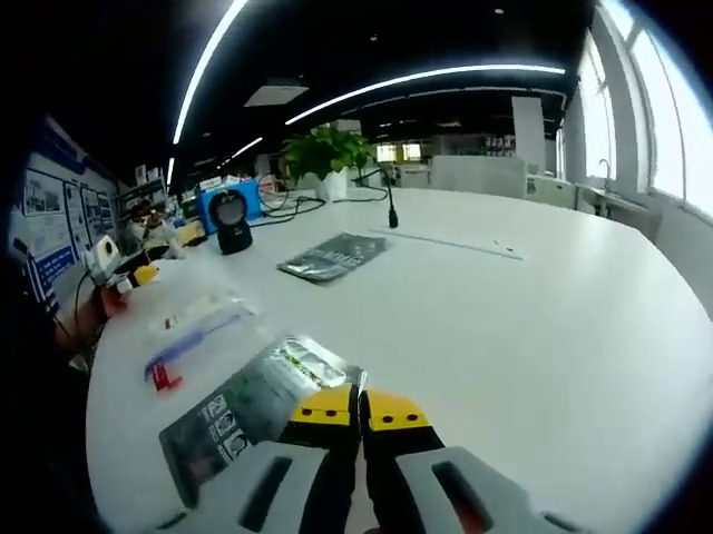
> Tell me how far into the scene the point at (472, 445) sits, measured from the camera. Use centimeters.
About 10 cm
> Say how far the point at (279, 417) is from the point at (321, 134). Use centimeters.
About 89 cm
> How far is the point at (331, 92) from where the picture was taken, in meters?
About 3.61 m
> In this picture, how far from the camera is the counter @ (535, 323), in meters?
About 0.18 m
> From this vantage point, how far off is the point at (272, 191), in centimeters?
About 133 cm
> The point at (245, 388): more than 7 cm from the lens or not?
Yes
